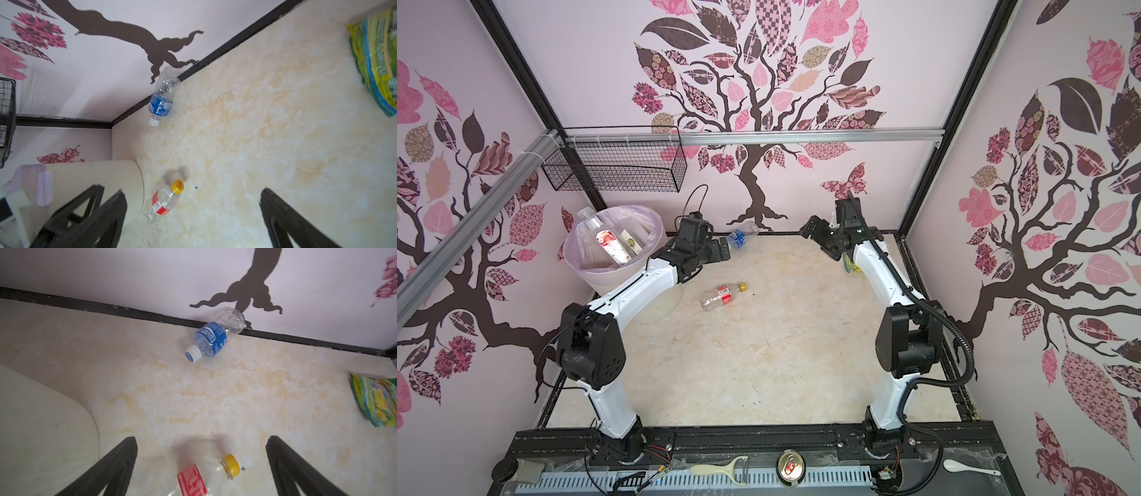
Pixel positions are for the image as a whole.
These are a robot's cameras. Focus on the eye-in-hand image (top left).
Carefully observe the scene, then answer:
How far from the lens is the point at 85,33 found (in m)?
0.304

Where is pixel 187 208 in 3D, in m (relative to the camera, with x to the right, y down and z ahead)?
(-0.014, 0.232, 0.379)

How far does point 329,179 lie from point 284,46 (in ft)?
0.737

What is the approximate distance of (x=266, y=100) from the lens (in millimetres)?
278

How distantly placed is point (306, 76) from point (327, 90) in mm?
37

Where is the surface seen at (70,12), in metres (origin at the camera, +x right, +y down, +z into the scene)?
(-0.230, -0.186, 0.261)

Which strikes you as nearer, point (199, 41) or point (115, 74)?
point (199, 41)

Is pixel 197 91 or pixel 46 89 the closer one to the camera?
pixel 197 91

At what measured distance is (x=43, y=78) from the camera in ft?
1.317

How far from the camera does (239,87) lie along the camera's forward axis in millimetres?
317

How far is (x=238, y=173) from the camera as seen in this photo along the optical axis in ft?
0.986

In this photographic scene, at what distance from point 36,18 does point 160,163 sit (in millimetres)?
424

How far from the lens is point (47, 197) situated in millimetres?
343

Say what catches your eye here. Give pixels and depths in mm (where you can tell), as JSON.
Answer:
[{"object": "cream bin", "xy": [86, 173], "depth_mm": 429}, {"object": "blue label", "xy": [161, 102], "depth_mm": 405}, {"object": "green-yellow snack packet", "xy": [378, 64]}]

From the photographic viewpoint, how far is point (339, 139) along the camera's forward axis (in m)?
0.209

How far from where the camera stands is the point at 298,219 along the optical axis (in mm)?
65

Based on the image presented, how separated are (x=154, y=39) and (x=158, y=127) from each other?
264 millimetres

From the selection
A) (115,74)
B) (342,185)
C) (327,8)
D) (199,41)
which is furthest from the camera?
(115,74)
